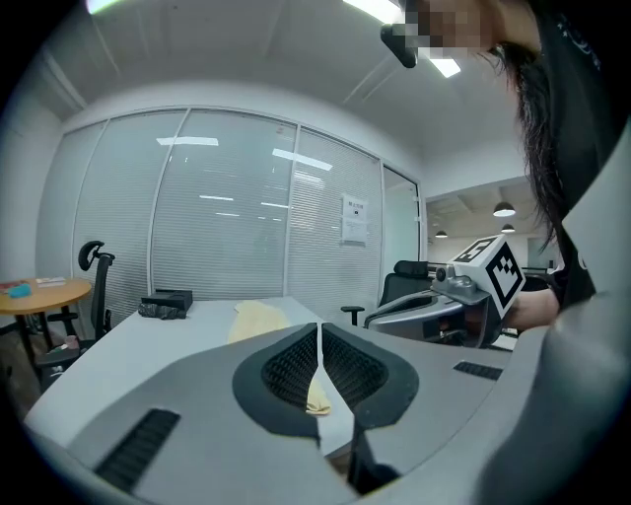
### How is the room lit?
Brightly, by ceiling lights

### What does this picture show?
A fisheye view from a gripper over a white table with a yellow cloth on it, in an office with glass partitions, where a person on the right is beside a device with a black-and-white patterned marker cube.

### Distance of the point at (x=258, y=319) relative to the surface at (x=365, y=178)? A rough figure will do.
Approx. 1.7 m

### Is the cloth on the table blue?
No, the cloth on the table is yellow.

